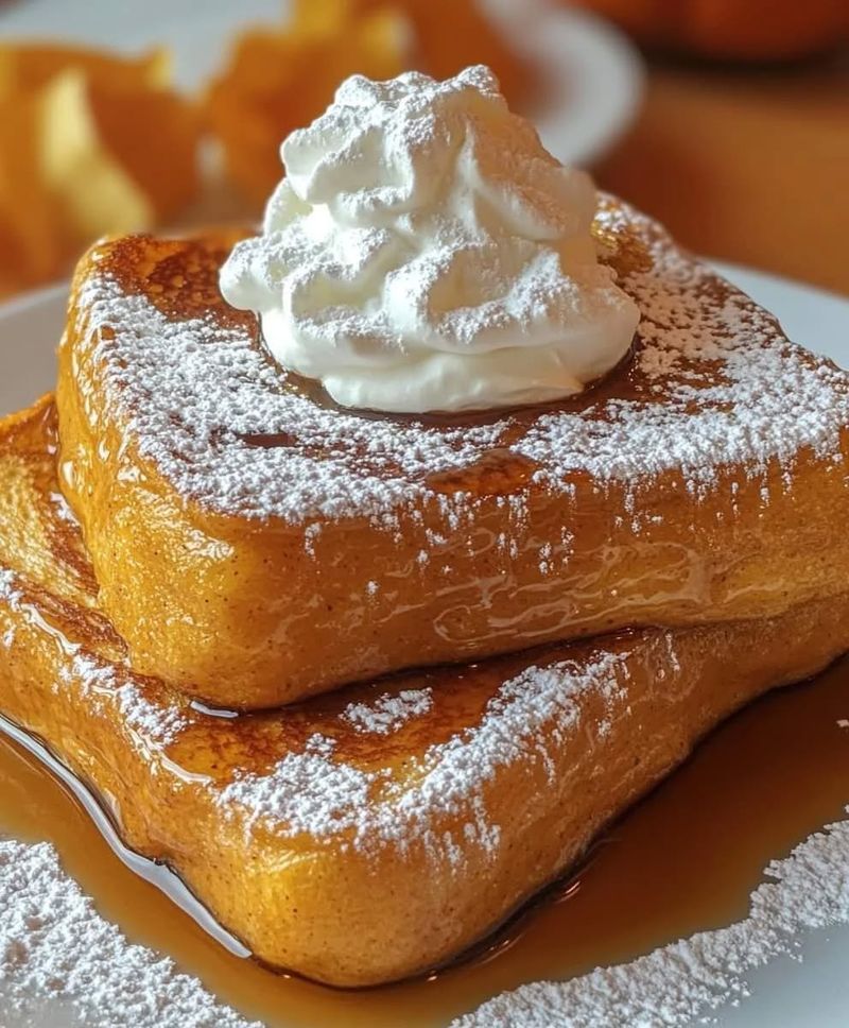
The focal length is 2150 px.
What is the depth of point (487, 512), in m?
0.263
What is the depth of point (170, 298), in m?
0.301
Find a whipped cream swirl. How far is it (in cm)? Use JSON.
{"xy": [431, 255], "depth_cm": 27.8}
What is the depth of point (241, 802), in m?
0.256
